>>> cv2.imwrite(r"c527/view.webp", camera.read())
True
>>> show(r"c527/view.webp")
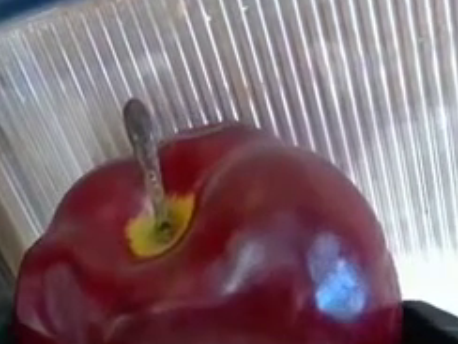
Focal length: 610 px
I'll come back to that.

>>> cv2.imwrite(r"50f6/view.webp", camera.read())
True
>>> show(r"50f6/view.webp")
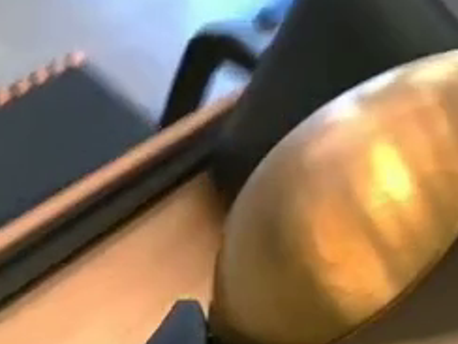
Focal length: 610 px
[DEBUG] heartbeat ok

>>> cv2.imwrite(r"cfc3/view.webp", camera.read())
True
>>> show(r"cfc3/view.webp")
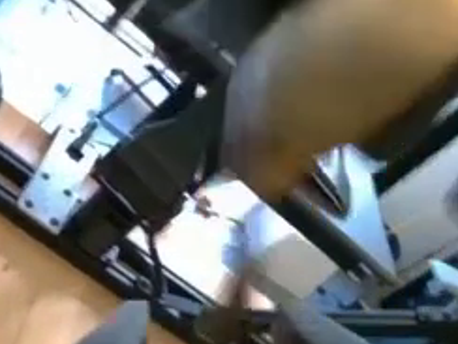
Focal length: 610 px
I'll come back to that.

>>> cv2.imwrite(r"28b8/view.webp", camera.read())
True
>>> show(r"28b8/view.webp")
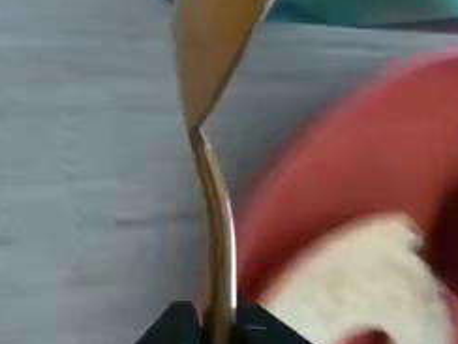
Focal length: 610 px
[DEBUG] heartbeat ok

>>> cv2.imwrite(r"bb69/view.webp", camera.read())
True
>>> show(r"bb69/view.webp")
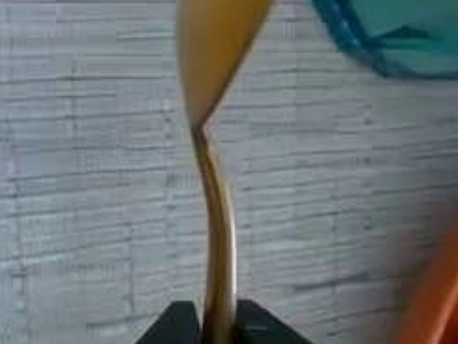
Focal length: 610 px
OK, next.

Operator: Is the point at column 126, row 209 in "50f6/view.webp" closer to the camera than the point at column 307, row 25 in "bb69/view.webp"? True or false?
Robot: False
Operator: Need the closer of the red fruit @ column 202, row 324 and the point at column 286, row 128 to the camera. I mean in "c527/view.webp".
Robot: The red fruit @ column 202, row 324
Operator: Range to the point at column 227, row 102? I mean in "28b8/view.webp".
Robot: About 183 millimeters
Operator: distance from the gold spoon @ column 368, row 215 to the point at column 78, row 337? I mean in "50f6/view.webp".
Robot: About 239 millimeters
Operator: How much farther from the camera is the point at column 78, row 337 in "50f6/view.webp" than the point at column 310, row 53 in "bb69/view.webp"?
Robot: 127 millimeters
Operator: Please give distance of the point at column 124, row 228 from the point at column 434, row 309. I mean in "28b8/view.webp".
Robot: About 121 millimeters
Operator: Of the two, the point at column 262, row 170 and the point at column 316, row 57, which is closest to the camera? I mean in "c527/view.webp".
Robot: The point at column 262, row 170
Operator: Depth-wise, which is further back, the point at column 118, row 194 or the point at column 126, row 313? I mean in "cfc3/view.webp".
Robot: The point at column 118, row 194
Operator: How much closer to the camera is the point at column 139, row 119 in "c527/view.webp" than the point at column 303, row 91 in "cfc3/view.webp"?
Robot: 20 millimeters
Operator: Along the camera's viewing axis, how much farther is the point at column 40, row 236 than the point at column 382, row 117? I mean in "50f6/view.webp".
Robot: About 214 millimeters
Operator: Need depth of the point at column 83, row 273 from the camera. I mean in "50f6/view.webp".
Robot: About 304 millimeters
